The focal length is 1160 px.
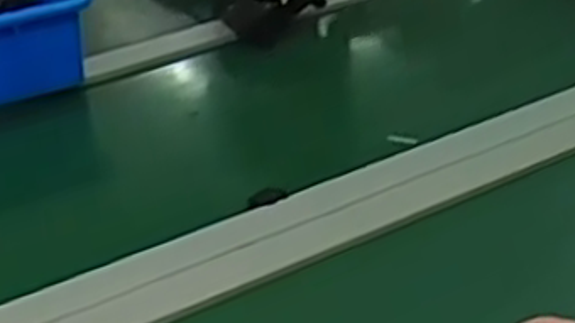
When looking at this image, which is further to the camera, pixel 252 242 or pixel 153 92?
pixel 153 92

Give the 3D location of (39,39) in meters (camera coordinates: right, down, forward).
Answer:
(-0.240, -0.118, 1.118)

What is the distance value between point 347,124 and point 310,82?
3.22 inches

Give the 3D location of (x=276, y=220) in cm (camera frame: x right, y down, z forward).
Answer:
(-0.8, 4.5, 87.7)

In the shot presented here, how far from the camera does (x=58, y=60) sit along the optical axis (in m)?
1.13

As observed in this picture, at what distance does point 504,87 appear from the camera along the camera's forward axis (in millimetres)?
1592

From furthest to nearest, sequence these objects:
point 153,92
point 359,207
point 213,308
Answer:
1. point 153,92
2. point 359,207
3. point 213,308

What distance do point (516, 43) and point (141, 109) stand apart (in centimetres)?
61.4

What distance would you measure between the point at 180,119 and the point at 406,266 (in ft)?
3.25

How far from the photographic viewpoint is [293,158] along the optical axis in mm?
1747

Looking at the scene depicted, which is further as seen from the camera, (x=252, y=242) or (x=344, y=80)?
(x=344, y=80)

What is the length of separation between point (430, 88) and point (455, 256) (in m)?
0.69

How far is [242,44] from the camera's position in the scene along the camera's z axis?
1315 mm

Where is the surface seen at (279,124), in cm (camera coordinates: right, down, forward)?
(-1.1, -5.6, 172.8)

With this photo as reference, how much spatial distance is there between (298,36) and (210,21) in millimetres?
408

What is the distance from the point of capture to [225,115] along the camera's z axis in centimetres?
176.2

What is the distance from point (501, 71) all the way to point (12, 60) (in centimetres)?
73.0

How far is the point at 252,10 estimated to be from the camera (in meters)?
1.24

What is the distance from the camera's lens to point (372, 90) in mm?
1640

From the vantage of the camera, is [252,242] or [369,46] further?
[369,46]

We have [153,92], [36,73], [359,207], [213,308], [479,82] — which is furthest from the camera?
[153,92]

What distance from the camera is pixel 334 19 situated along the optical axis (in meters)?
1.62

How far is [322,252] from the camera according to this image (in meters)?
0.84
